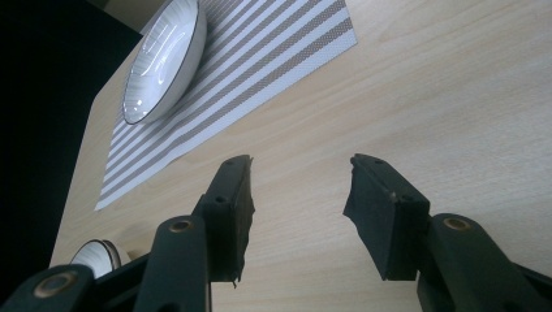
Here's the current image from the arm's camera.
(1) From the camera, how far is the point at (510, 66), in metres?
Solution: Looks like 0.127 m.
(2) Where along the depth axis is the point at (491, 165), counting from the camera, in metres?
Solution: Its depth is about 0.122 m.
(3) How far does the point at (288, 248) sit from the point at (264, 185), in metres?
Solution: About 0.051 m, straight-line.
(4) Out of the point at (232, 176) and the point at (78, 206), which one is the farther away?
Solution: My answer is the point at (78, 206).
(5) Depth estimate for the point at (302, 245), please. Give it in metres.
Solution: 0.175 m, roughly.
